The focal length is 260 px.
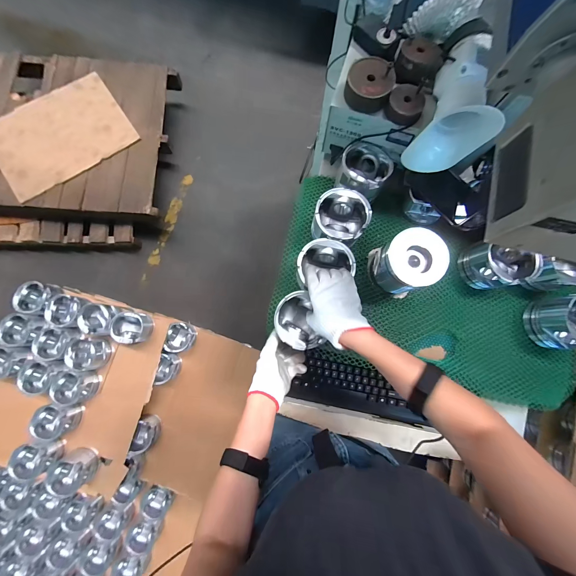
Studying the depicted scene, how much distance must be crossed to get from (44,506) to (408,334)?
150.0 cm

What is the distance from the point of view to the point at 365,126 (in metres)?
0.548

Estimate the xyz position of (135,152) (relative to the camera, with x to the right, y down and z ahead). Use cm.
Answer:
(-74.6, -66.1, 124.6)

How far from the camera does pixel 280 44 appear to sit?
5.118 feet

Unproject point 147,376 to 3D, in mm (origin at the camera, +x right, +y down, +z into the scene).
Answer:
(-570, 362, 1039)

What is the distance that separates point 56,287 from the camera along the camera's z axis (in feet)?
3.220

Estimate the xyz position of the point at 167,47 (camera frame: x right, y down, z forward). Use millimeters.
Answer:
(-792, -1583, 1679)

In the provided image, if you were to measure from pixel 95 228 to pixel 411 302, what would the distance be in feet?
4.867

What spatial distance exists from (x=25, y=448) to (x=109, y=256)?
2.841ft

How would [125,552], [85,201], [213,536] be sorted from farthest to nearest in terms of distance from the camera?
1. [85,201]
2. [125,552]
3. [213,536]

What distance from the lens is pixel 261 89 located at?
5.576 ft

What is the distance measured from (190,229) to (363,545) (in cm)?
157.5

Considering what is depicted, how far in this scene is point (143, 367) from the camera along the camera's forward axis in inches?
40.34

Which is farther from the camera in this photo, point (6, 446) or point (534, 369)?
point (6, 446)

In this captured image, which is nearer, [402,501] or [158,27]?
[402,501]

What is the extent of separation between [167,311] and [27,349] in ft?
2.031

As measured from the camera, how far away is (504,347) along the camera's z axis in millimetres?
585

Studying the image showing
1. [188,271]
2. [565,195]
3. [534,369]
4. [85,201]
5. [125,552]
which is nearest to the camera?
[565,195]

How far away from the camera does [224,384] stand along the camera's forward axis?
1.116 m

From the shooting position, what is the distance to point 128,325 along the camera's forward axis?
982 millimetres

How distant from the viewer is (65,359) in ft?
2.875

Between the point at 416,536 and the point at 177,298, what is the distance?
5.054ft

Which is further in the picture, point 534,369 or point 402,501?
point 534,369
